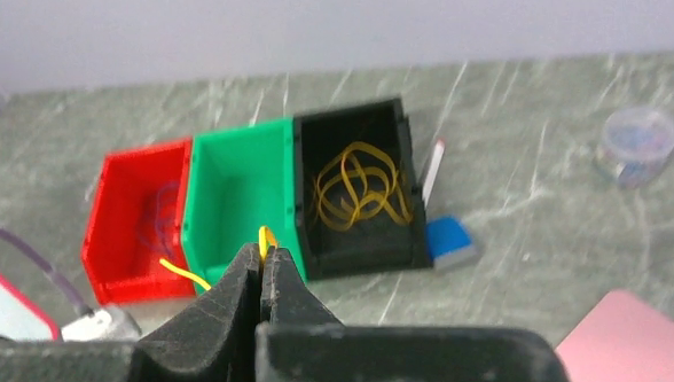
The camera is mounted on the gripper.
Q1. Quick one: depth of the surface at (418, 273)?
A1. 51.5cm

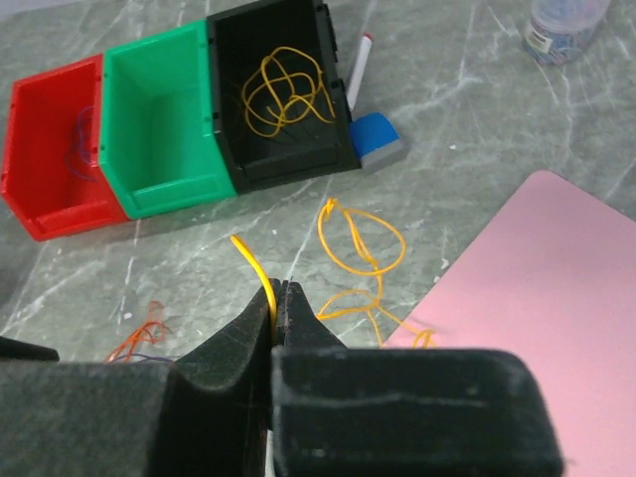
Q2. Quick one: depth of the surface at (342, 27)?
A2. 49.2cm

